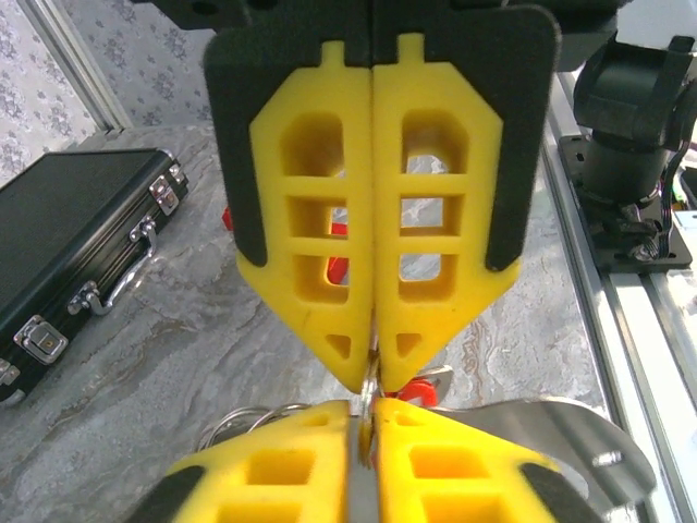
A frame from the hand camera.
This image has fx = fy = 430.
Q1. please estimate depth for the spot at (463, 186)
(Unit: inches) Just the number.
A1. 2.7

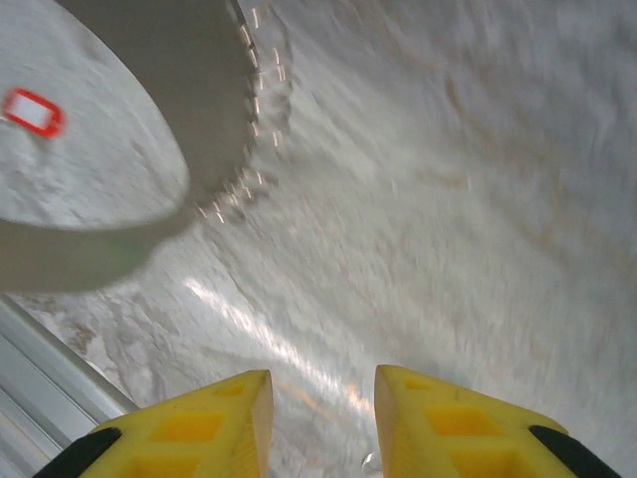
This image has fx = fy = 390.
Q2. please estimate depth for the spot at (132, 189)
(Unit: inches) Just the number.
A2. 9.2

